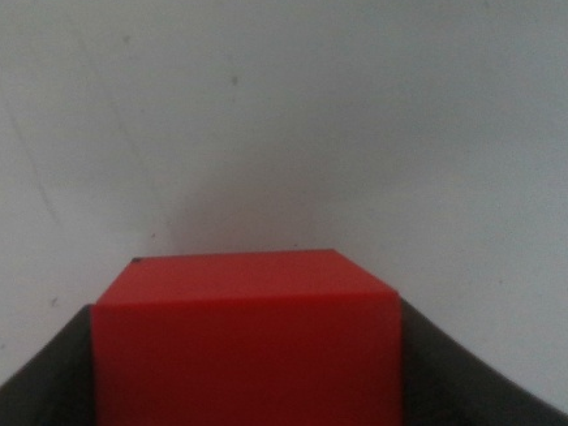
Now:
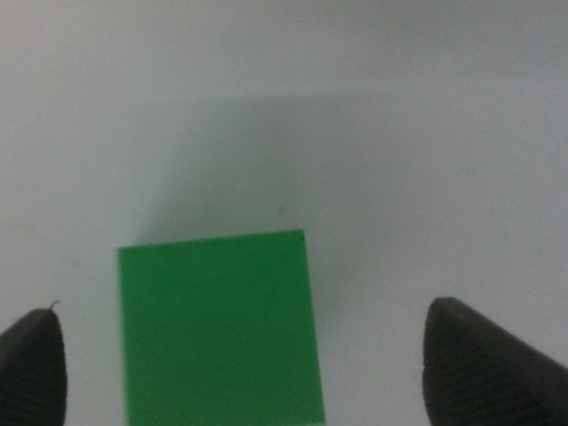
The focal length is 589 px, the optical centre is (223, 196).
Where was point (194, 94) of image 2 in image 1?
out of view
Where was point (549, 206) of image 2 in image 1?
out of view
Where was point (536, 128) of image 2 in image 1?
out of view
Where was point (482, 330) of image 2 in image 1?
on the gripper
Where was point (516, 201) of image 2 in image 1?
out of view
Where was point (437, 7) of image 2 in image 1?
out of view
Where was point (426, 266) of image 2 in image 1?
out of view
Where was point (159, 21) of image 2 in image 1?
out of view
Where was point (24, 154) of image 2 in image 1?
out of view
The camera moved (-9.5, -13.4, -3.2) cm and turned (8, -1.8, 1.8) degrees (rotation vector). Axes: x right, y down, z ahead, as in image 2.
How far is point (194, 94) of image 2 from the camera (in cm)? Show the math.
In image 1: out of view, so can't triangulate
Estimated depth ≈ 21.5 cm
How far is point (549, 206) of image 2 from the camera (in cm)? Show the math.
In image 1: out of view, so can't triangulate
Estimated depth ≈ 21.7 cm
